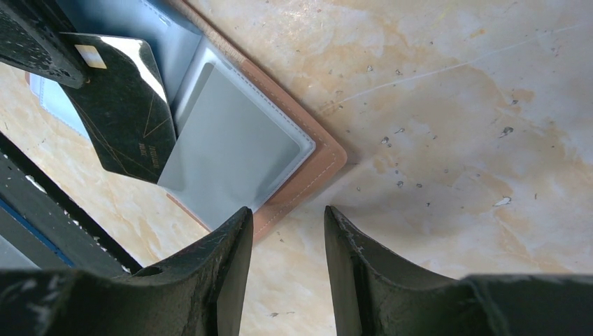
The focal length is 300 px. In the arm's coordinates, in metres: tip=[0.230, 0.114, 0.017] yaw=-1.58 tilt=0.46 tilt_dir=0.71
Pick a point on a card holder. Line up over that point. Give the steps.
Card holder: at (241, 151)
Going straight down, the gripper lands at: (289, 211)
Offset right in the picture ~ -0.021 m
Offset up in the picture ~ 0.031 m
Picture right, in the arm's axes = (cos(yaw), sin(yaw)) = (cos(-1.58), sin(-1.58)) = (-0.009, -1.000)
Picture up, in the arm's axes = (-sin(yaw), cos(yaw)) = (1.000, -0.009)
Move = offset right * picture right + offset up * picture up = -0.021 * (-0.009, -1.000) + 0.031 * (1.000, -0.009) = (0.031, 0.021) m
Goal = tip + move = (0.230, 0.114) + (0.031, 0.021) = (0.261, 0.135) m
Length of the move = sqrt(0.031**2 + 0.021**2) = 0.037 m
Lined up already (within 0.02 m)? 0.037 >= 0.02, so no
